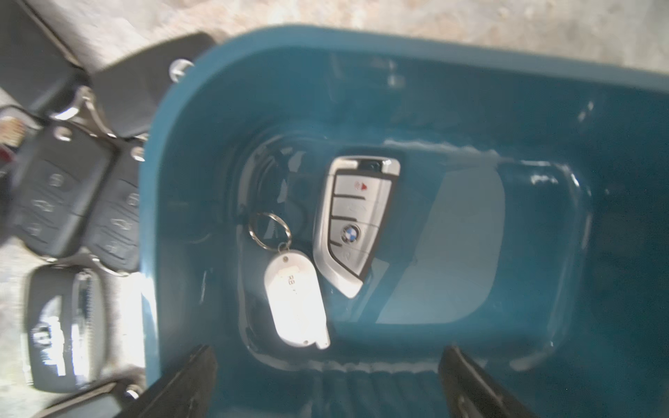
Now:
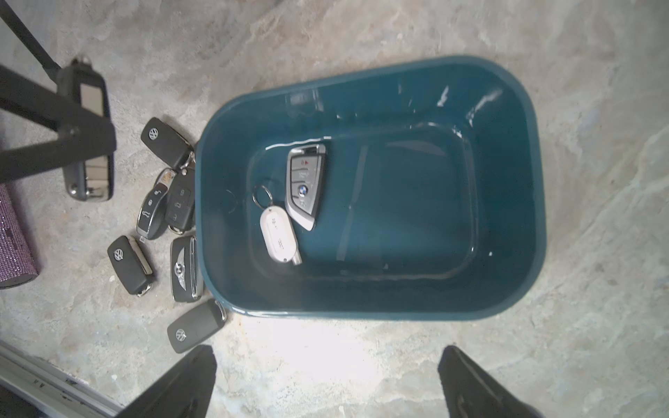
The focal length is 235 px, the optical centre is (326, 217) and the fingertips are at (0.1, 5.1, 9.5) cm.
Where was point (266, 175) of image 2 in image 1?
[280, 190]
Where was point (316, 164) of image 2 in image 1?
[378, 193]
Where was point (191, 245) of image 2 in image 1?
[78, 288]
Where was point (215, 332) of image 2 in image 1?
out of view
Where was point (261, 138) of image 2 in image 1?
[281, 119]
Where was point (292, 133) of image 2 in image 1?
[338, 123]
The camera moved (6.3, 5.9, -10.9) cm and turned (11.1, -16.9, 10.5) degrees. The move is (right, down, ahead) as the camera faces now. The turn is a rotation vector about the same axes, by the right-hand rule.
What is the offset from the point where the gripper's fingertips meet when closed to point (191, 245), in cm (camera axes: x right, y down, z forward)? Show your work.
In image 1: (78, 288)
Lens distortion: small
Without the rotation = (78, 288) rotated by (-11.1, 16.9, -10.5) degrees = (196, 353)
Shift in y = 353 - 245 = 108 px
Pixels from centre = 353 - 217 = 136 px
Depth = (focal length · move down - pixels from centre · move ahead) / shift = (235 · 5.9 - 136 · (-10.9)) / 108 = (1386.5 - (-1482.4)) / 108 = 2868.9 / 108 = 26.6 cm
Right of the camera ≈ -15.2 cm
Down from the camera ≈ 2.9 cm
From the fingertips = (right, down, depth) - fingertips = (-15.2, 2.9, 26.6) - (0.1, 5.1, 9.5) = (-15.3, -2.2, 17.1) cm
Between the fingers? no
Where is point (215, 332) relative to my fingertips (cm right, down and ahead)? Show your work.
In image 1: out of view, so can't triangulate
Estimated depth ≈ 25.2 cm
Right of the camera ≈ -11.9 cm
Down from the camera ≈ 11.5 cm
From the fingertips = (right, down, depth) - fingertips = (-11.9, 11.5, 25.2) - (0.1, 5.1, 9.5) = (-12.0, 6.4, 15.7) cm
Between the fingers? no
